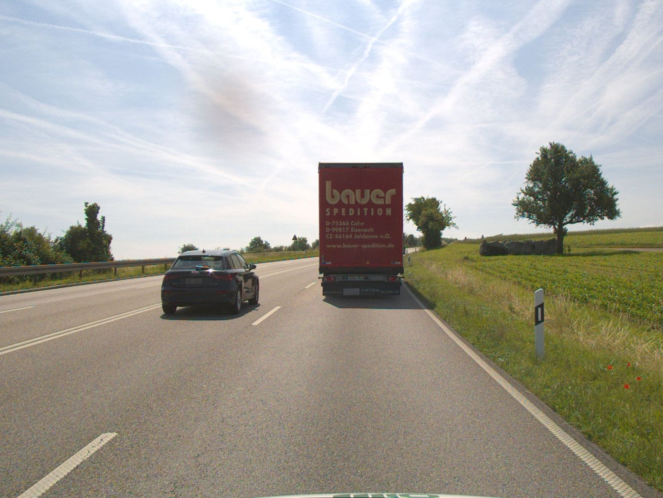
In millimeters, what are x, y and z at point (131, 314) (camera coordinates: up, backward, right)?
(-1429, -15394, -4542)

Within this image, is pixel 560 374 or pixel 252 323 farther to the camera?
pixel 252 323

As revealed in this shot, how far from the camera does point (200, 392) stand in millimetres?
7065

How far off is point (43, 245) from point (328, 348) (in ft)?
85.5

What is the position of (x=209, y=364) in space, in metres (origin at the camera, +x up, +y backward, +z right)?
(-1.45, -8.87, -1.61)

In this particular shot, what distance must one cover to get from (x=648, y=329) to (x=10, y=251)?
25.4m

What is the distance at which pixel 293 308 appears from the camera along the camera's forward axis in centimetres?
1672

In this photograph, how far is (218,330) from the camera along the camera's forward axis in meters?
12.5

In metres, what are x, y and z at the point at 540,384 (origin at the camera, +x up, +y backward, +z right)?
(-1.44, -7.40, 2.33)

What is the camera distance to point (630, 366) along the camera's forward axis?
9.09 m

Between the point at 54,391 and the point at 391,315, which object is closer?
the point at 54,391

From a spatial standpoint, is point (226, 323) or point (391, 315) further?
point (391, 315)

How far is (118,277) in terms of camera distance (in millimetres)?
33436

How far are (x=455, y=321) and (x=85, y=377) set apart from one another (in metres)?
7.82

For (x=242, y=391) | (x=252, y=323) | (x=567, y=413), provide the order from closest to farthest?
(x=567, y=413) → (x=242, y=391) → (x=252, y=323)

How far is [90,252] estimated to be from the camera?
36.3 metres

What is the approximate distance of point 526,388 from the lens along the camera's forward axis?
288 inches

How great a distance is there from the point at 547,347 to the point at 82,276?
2505cm

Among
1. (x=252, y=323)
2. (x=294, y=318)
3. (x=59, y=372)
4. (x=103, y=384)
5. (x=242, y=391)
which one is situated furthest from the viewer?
(x=294, y=318)

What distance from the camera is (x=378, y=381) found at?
25.6 ft

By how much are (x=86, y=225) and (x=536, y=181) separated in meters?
53.1

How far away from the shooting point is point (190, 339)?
37.0ft

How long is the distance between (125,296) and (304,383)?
49.0 feet
